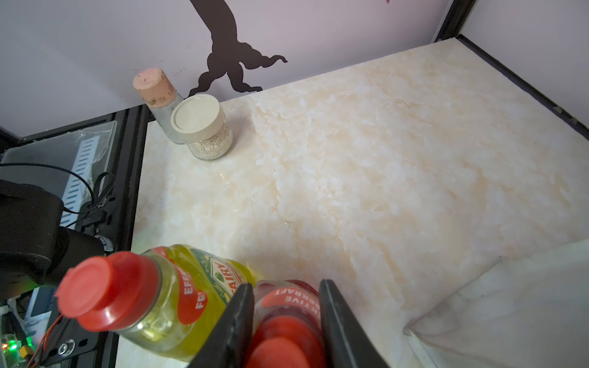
The picture puts point (128, 31) at a depth of 36.1 cm.
Of point (258, 216) and point (111, 40), the camera is farther from point (111, 40).
The estimated distance from point (119, 272) to point (111, 40) is 45.1 cm.
Point (119, 272) is at a depth of 8.6 cm.
The range from the camera to point (256, 143) is 37.1 cm.
Point (68, 127) sits 44.9 cm from the camera.
Relative to the camera, point (212, 314) sits at a depth of 12.7 cm.
